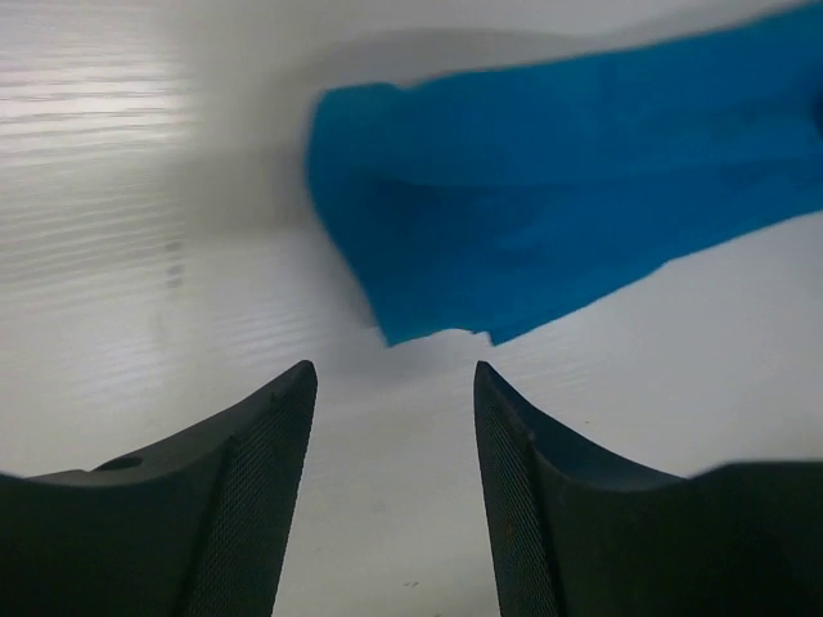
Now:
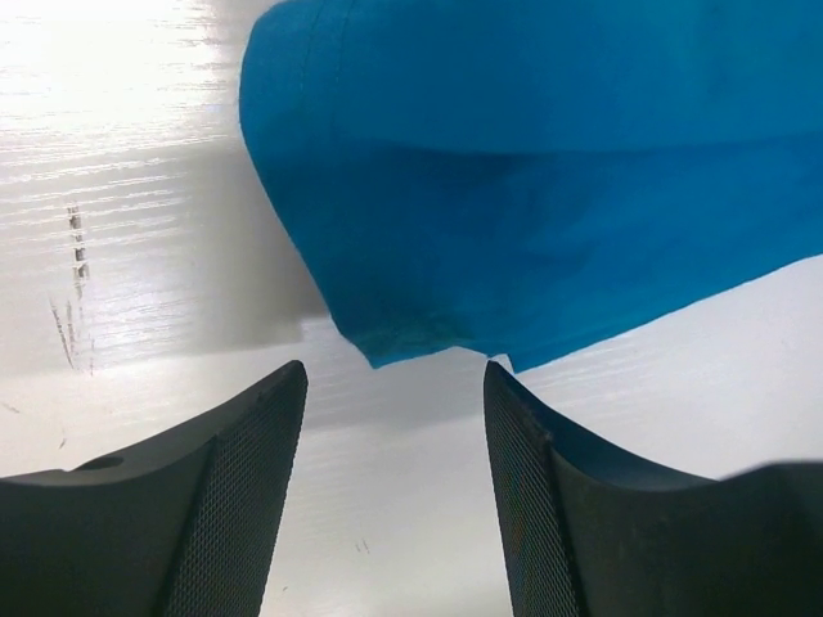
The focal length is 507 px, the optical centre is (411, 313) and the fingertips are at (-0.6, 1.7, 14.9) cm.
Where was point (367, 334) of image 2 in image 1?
[386, 319]
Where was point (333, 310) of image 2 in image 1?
[364, 300]
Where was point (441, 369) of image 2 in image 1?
[439, 346]
